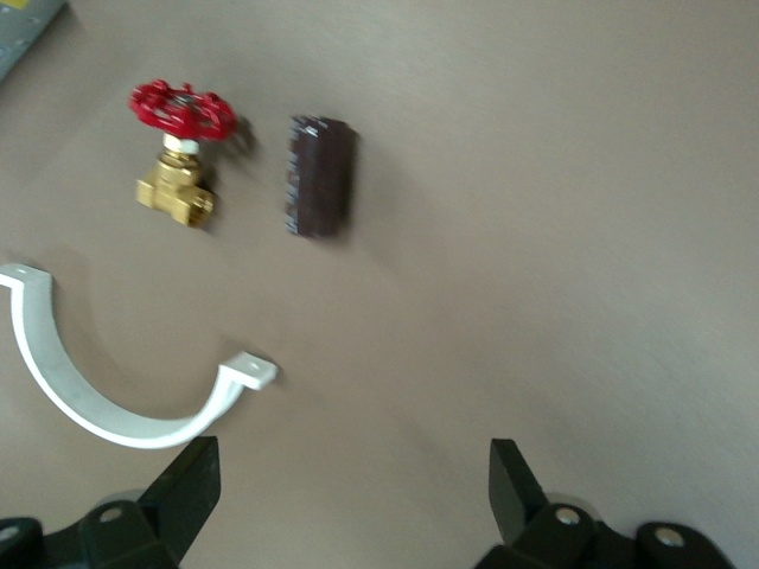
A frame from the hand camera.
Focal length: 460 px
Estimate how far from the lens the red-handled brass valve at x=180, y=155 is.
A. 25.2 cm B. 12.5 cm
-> A.
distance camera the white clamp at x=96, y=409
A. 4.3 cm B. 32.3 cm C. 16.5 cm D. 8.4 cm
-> B.
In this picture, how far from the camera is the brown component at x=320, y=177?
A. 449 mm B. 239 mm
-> B.
